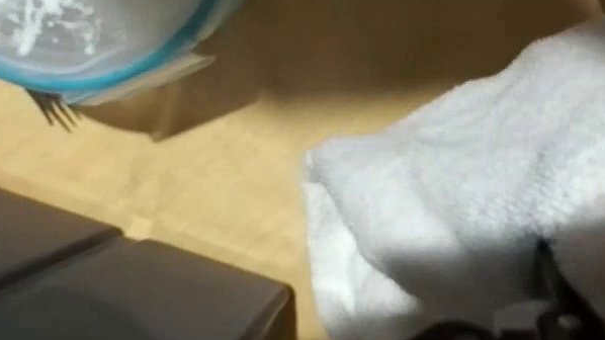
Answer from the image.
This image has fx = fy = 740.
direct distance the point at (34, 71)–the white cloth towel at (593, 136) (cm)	26.1
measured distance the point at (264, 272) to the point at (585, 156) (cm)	29.2
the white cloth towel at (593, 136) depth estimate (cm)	15.4
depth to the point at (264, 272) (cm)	42.5
